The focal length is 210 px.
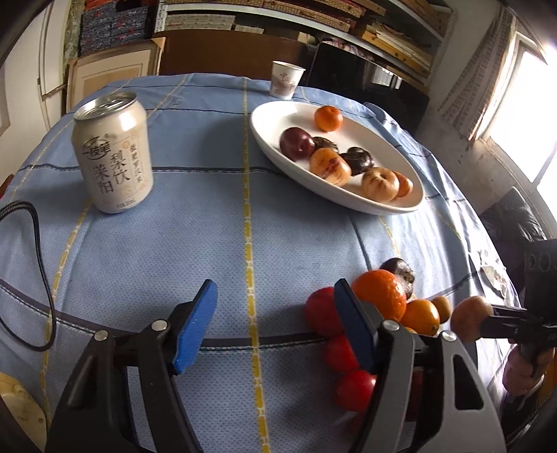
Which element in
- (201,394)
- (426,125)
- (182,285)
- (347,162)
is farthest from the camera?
(426,125)

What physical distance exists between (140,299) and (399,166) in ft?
1.228

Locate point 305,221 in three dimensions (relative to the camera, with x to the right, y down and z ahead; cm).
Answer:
(2.7, -0.7, 19.4)

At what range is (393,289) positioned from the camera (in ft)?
0.392

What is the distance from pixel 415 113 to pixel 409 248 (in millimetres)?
1592

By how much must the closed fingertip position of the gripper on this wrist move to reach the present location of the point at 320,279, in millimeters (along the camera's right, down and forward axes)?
(36, 4, 32)

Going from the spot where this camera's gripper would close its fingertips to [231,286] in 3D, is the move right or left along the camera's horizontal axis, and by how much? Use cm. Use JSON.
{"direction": "left", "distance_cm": 3.0}

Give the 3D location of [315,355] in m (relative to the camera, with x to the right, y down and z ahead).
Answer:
(0.027, 0.084, 0.124)

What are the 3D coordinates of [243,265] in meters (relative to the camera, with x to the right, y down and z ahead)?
(-0.024, 0.026, 0.154)

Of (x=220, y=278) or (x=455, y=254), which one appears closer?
(x=220, y=278)

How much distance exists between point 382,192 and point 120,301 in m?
0.257

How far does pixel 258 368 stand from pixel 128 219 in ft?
0.499

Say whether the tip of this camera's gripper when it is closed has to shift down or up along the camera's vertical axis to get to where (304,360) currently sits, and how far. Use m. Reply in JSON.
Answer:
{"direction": "down", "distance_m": 0.050}

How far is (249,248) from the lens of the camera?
0.534ft

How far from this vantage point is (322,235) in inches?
7.47

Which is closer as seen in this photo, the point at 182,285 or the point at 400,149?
the point at 182,285

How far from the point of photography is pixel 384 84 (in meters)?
1.032

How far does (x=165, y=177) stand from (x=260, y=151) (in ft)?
0.382

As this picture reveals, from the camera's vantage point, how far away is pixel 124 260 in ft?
0.421

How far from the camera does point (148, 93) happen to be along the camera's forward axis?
323 mm

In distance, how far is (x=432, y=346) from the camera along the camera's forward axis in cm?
6.0

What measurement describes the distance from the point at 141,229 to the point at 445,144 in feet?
5.907

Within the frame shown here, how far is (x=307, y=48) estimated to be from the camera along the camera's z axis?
90.0 cm

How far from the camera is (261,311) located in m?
0.136

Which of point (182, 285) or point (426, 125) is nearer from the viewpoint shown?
point (182, 285)

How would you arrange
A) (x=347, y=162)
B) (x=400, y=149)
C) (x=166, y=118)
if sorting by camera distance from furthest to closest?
(x=400, y=149), (x=166, y=118), (x=347, y=162)

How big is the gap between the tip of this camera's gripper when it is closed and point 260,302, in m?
0.020
